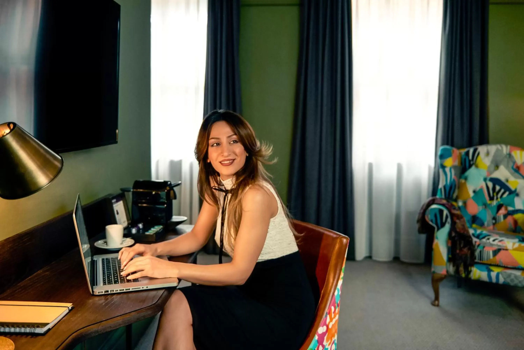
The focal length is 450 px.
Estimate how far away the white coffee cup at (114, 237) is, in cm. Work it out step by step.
Opposite edges: (114, 224), (114, 247)
True size ≈ 9.3 cm
Size in pixels = 247 - 224 = 23 px
Depth = focal length * true size / size in pixels = 450 * 9.3 / 23 = 182.0 cm
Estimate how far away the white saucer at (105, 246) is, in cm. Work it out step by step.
Opposite edges: (94, 245), (134, 243)
True size ≈ 16.2 cm
Size in pixels = sqrt((134 - 94)^2 + (245 - 243)^2) = 40 px
Depth = focal length * true size / size in pixels = 450 * 16.2 / 40 = 182.2 cm
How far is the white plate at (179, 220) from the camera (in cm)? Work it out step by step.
Opposite edges: (170, 220), (186, 220)
True size ≈ 8.2 cm
Size in pixels = 186 - 170 = 16 px
Depth = focal length * true size / size in pixels = 450 * 8.2 / 16 = 230.6 cm
